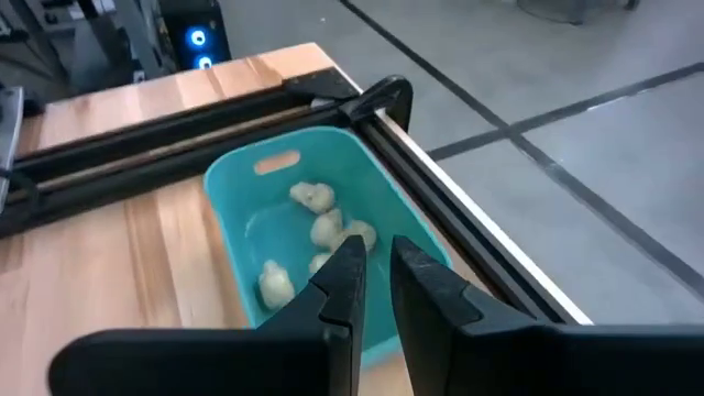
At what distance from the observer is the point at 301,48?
1.541ft

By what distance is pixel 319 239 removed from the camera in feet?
0.82

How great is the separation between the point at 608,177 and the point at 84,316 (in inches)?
69.74

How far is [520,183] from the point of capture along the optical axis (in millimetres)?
1455

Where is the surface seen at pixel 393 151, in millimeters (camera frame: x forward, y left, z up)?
(308, -39, 39)

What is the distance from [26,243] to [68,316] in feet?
0.27

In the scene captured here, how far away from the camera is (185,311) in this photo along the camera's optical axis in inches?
8.95

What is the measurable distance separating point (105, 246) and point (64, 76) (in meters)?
2.21

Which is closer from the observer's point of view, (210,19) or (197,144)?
(197,144)

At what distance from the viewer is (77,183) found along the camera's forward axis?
0.935ft

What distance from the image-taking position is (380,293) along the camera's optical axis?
22.8cm

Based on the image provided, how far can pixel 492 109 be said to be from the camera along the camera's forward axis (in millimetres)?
1803

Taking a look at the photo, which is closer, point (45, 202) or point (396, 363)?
point (396, 363)

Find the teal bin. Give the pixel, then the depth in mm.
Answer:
(244, 238), 252 mm

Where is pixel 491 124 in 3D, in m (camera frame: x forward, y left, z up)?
(1.717, -0.689, 0.345)

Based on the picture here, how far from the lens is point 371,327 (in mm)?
215

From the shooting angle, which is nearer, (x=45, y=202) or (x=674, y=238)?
(x=45, y=202)

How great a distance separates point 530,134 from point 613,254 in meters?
0.66
